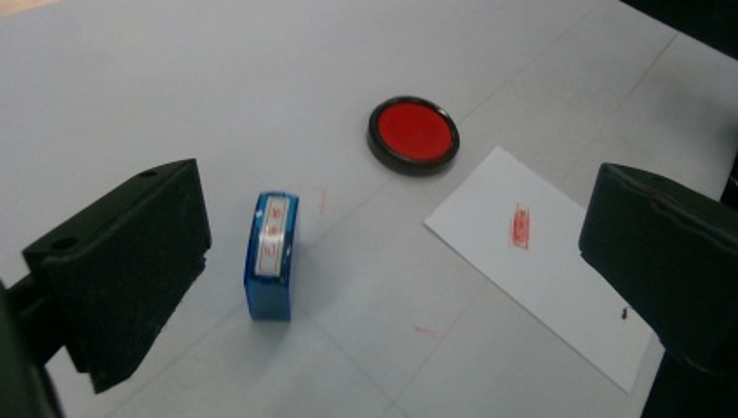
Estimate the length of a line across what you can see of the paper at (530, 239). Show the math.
Actual size ≈ 15.1 cm
Edge pixels: (464, 184), (648, 337)
Size in the image = √((648 - 464)² + (337 - 184)²) = 239 px
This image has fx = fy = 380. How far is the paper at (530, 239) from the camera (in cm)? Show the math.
Depth = focal length × actual size / size in the image = 380 × 15.1 / 239 = 24.0 cm
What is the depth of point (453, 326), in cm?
21.7
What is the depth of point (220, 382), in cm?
18.2
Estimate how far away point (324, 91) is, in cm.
30.0
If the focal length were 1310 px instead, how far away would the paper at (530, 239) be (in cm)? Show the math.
Depth = focal length × actual size / size in the image = 1310 × 15.1 / 239 = 82.8 cm
